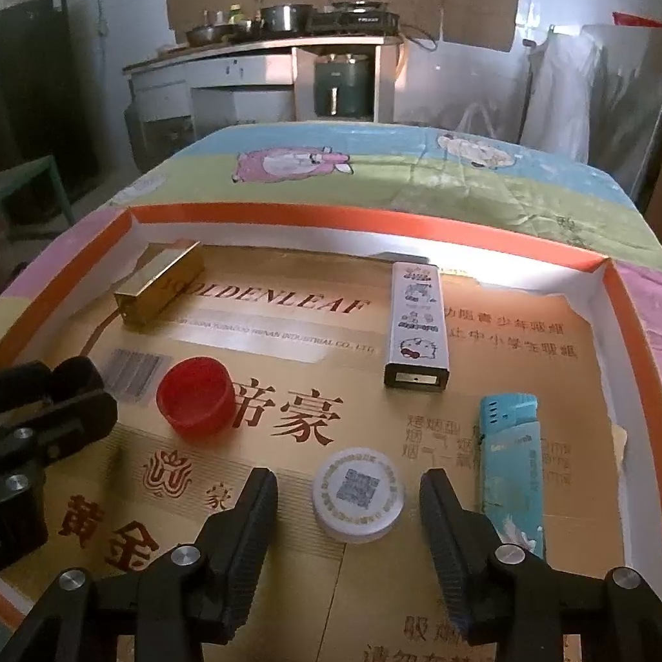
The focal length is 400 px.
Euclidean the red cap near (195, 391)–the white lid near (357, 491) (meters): 0.07
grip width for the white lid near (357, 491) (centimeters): 3
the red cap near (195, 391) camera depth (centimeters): 15
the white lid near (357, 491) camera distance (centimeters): 12
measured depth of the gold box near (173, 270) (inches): 8
